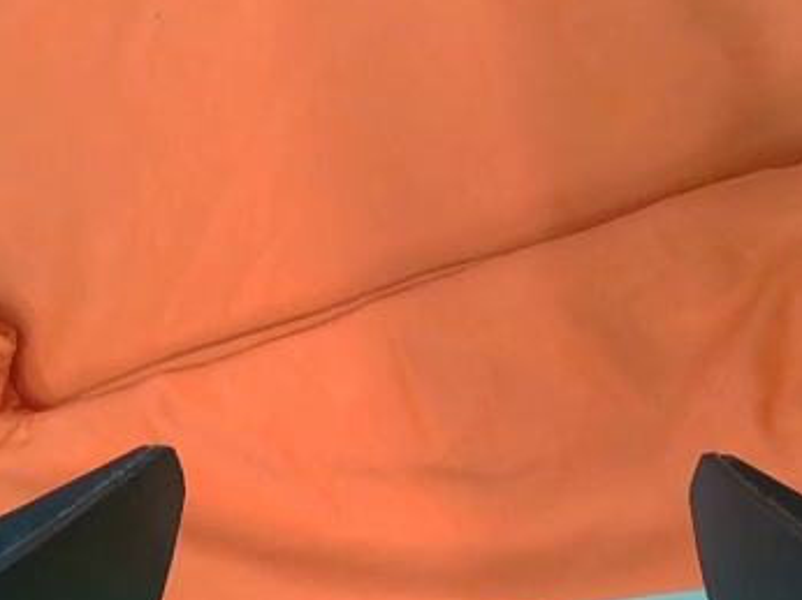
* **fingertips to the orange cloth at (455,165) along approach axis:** 15.4 centimeters.
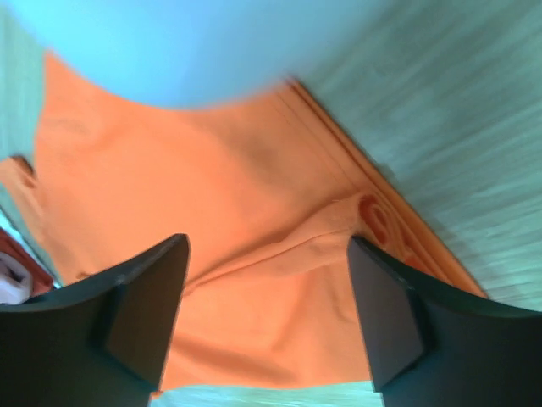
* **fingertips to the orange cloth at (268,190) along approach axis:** 4.4 centimeters.
